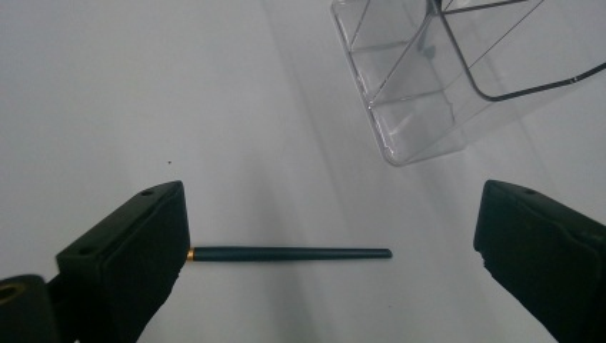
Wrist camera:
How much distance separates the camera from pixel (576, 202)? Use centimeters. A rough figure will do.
I'd say 20 cm.
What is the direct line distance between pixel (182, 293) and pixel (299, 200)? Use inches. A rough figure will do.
About 3 in.
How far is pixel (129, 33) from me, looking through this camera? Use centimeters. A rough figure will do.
Estimated at 20 cm.
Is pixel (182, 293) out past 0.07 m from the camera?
Yes.
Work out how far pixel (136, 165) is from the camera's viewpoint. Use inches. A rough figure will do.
7 in from the camera.
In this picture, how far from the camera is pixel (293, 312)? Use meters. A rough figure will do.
Pixel (293, 312) sits about 0.16 m away.
